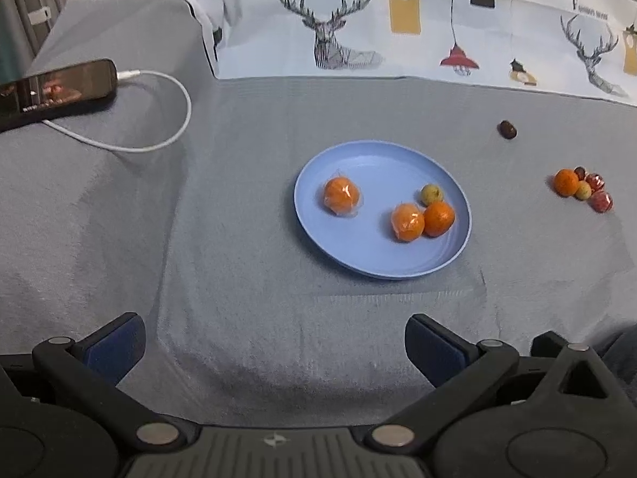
What distance is the small yellow-green fruit located at (431, 192) from the camera at (cm)? Answer: 43.0
Ignore everything else; how wide is the blue plate (cm)? Answer: 19.7
Compared to 2.6 cm, is the plastic-wrapped orange located at (342, 194) wider? Reply YES or NO. Answer: YES.
